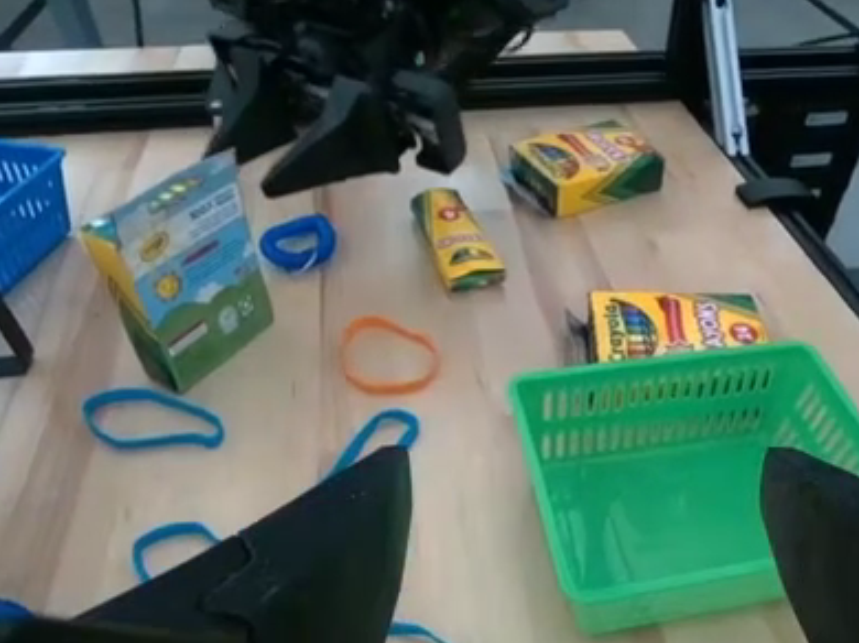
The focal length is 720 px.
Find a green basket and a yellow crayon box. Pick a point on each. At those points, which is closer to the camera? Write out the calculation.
Green basket: pixel (650, 432), depth ≈ 35.9 cm
Yellow crayon box: pixel (582, 168), depth ≈ 52.8 cm
Comparison: 35.9 < 52.8
Closer: green basket
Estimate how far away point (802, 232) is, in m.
0.53
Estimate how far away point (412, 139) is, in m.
0.42
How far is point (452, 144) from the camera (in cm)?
41.0
